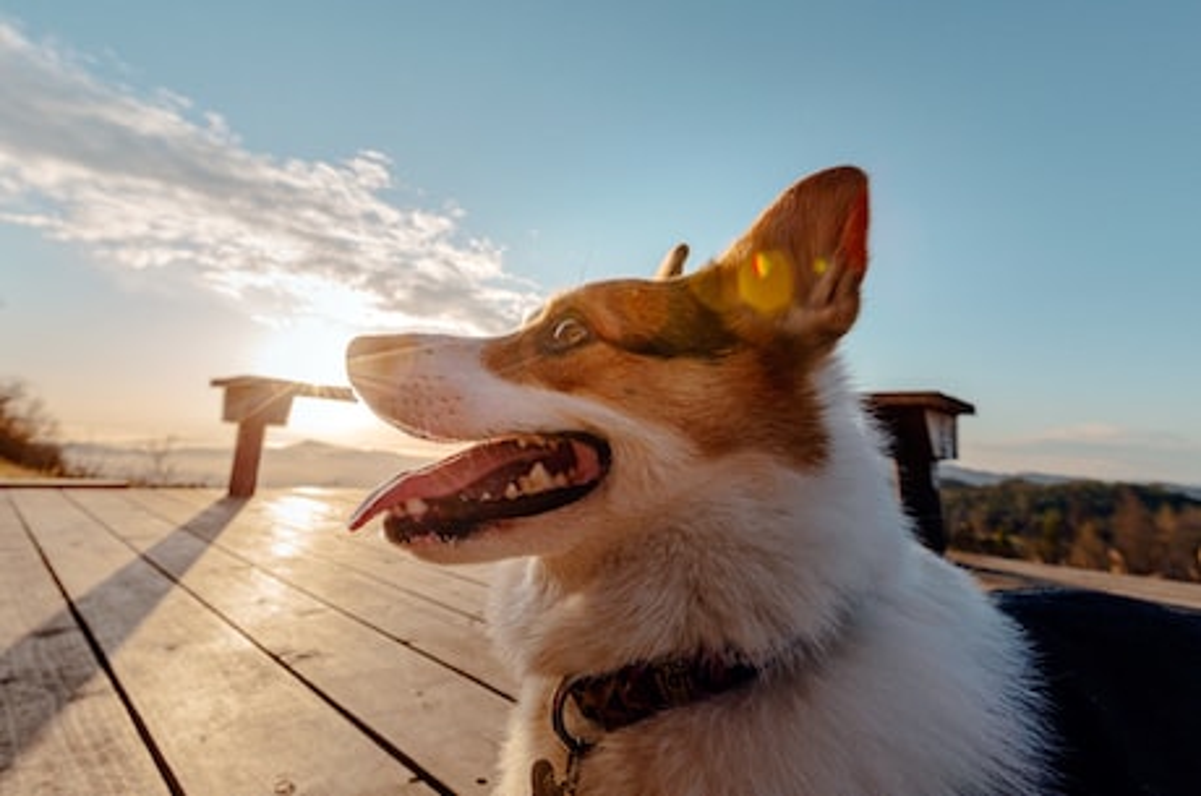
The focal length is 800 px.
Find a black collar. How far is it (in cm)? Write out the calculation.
Location: (646, 692)
Edge pixels: (552, 716), (758, 666)
Span in pixels = sqrt((758 - 552)^2 + (716 - 666)^2) = 212 px
True span ≈ 9.0 cm
Distance = focal length * true span / span in pixels = 800 * 9.0 / 212 = 34.0 cm
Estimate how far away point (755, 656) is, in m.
0.34
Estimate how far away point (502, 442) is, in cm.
42.7
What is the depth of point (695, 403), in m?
0.41
